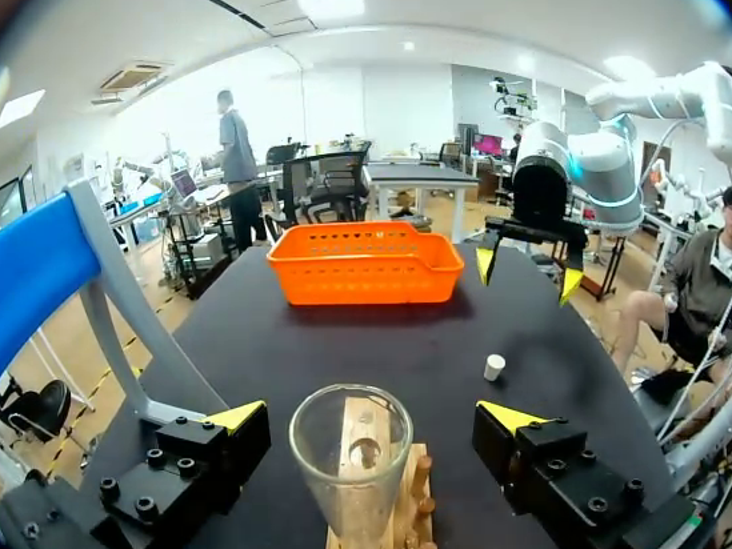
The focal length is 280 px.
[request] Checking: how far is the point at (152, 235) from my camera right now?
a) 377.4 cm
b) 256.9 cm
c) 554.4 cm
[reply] a) 377.4 cm
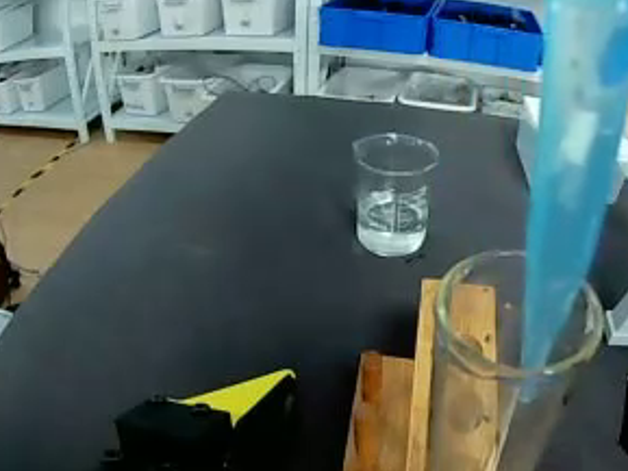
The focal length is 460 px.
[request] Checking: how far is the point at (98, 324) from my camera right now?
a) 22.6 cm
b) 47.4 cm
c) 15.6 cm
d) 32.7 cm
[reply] d) 32.7 cm
